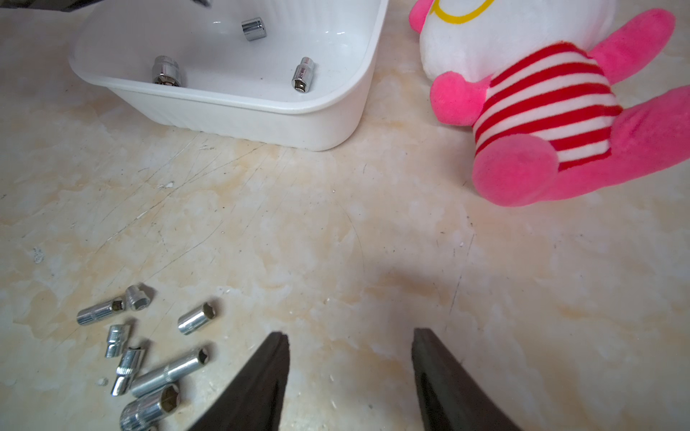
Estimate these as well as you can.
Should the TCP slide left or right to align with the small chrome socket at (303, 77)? Left.
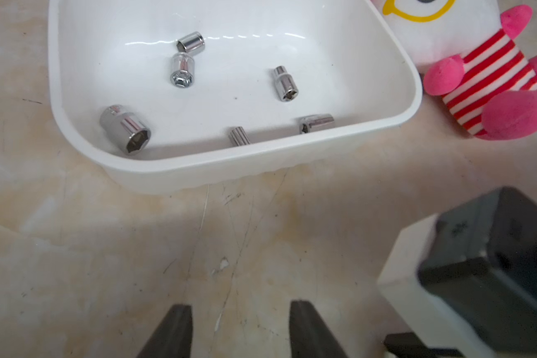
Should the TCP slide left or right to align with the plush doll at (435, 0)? Right.
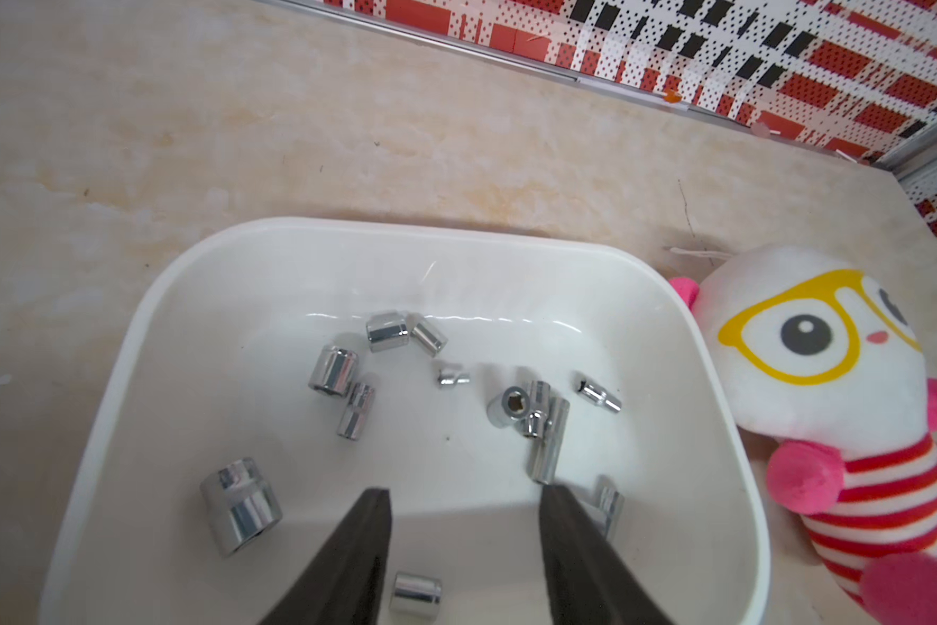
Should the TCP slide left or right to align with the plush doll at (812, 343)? Right.
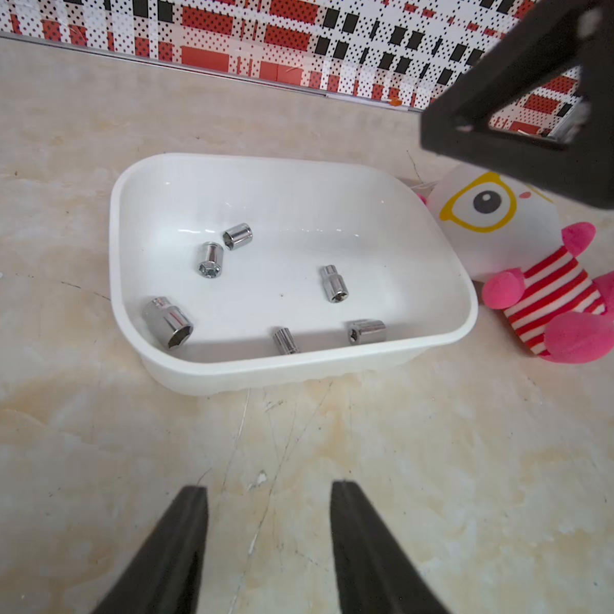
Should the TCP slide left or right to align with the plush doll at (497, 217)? Right.
